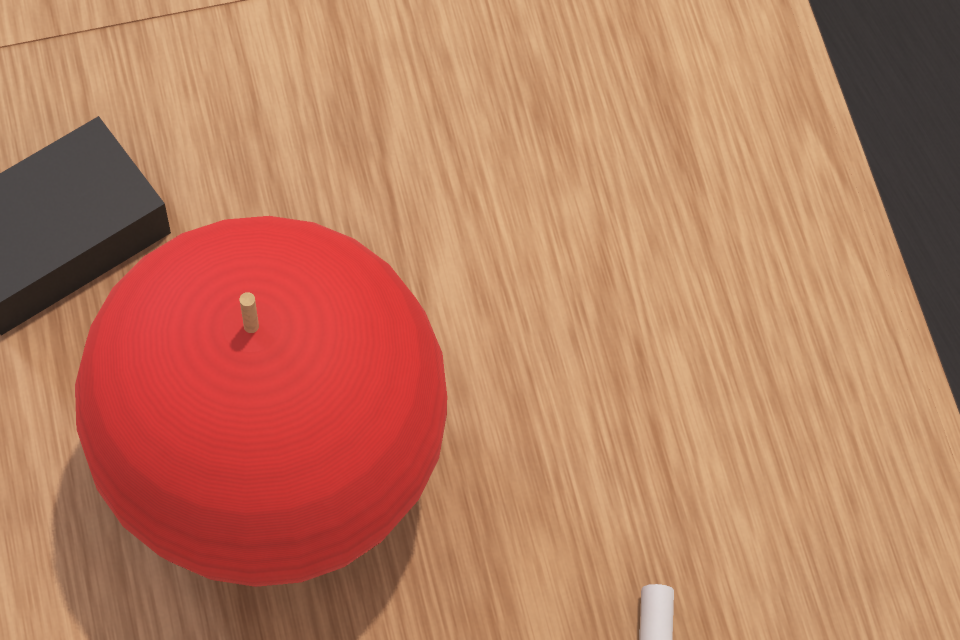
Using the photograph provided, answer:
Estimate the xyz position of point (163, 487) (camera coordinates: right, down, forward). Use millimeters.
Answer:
(-52, 28, 386)

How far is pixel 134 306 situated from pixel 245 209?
74 mm

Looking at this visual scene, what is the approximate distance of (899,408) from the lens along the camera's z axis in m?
0.447

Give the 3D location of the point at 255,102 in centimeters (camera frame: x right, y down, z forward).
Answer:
(-4.6, -4.4, 47.3)

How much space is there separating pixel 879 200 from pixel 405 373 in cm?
12.3

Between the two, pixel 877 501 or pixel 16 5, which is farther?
pixel 16 5

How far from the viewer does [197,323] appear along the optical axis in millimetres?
386

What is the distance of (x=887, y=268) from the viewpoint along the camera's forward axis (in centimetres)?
46.0

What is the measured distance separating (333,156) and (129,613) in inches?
4.04

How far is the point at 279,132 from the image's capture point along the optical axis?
0.471 m

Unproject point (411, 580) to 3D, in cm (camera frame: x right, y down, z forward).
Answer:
(-1.3, 4.8, 43.0)

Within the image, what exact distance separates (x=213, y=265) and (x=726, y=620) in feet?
0.382

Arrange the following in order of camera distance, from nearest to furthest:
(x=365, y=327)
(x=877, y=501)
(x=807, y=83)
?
(x=365, y=327)
(x=877, y=501)
(x=807, y=83)

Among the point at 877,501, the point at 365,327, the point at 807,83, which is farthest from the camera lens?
the point at 807,83

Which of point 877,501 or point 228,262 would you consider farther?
point 877,501

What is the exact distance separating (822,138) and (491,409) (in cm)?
9.1

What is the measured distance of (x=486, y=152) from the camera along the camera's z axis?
0.470 m

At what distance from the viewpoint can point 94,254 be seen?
0.447 metres

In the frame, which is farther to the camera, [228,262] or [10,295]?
[10,295]

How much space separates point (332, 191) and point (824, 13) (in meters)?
1.804

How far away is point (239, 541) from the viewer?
0.389m

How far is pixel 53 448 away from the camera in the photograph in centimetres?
43.9

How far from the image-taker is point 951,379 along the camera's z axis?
204.9 centimetres
